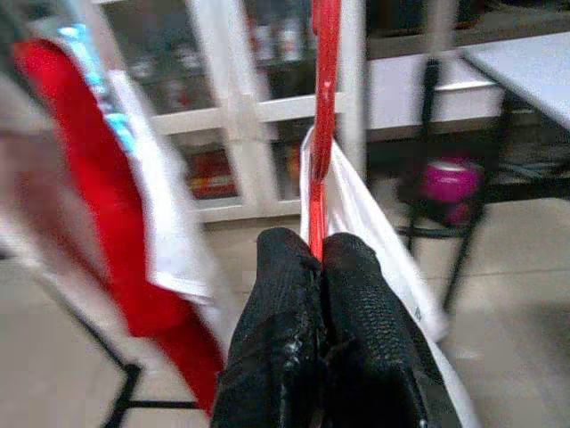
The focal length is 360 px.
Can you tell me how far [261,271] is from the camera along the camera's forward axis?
78 mm

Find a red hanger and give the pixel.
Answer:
(322, 115)

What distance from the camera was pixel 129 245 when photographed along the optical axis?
1.175 feet

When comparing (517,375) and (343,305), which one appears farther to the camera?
(517,375)

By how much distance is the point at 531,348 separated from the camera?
0.890m

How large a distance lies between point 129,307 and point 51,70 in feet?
0.819

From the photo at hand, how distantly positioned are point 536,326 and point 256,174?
0.910 m

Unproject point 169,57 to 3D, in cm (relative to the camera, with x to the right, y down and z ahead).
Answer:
(-32.9, -43.8, 102.0)

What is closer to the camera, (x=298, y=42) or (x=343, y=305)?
(x=343, y=305)

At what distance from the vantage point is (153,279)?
0.354 meters

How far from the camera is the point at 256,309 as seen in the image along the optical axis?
65 millimetres

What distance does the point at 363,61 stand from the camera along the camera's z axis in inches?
38.81

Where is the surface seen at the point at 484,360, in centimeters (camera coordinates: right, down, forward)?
(49.7, 37.1, 88.4)

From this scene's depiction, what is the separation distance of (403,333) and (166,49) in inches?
43.95

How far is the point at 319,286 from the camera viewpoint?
0.246ft

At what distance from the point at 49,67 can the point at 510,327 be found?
110.2 cm

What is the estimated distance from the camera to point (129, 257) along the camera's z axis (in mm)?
360

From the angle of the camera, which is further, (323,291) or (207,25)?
(207,25)
